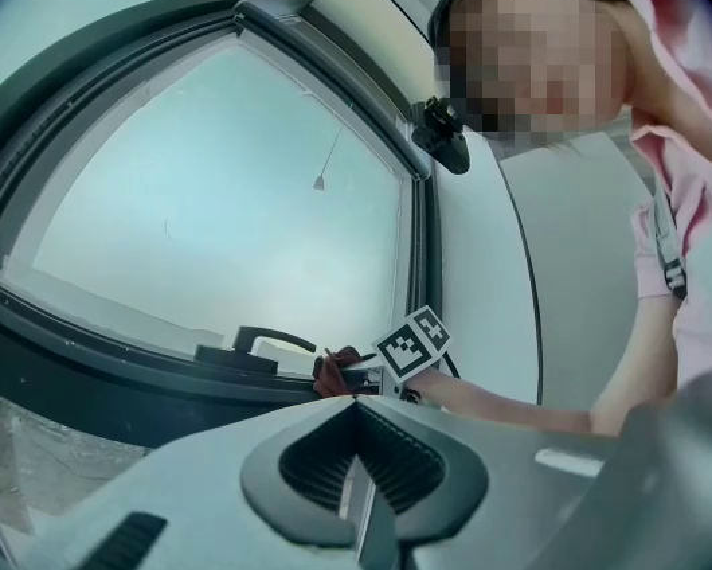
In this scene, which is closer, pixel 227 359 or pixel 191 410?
pixel 191 410

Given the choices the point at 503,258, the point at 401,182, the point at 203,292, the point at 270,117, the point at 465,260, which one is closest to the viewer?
the point at 203,292

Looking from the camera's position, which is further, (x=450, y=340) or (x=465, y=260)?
(x=465, y=260)

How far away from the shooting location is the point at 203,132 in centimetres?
26.9

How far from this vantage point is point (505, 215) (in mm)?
530

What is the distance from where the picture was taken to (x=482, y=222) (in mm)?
577

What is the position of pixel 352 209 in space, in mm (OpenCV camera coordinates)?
(-8, -202, 526)

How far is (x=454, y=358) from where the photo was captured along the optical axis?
49.6 cm

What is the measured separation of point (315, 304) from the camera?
394 mm

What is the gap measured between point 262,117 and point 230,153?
0.147 m

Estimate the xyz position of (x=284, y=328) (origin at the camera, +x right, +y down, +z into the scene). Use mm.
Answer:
(-125, 76, 336)

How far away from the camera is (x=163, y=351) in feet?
0.591

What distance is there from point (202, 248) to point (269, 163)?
22.5 cm

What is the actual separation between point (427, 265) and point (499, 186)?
377 millimetres

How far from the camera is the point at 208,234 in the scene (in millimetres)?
269

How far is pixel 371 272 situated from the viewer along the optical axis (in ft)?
1.768

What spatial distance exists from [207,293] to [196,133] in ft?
0.963

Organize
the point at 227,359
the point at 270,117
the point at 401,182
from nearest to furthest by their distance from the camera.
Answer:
the point at 227,359 < the point at 270,117 < the point at 401,182

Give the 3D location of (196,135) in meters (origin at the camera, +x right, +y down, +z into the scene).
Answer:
(-0.278, -0.274, 0.261)

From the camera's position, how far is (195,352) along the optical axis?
0.693 ft

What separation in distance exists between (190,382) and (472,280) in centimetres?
64.5

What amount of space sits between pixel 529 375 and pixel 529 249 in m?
0.324

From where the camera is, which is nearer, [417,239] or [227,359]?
[227,359]
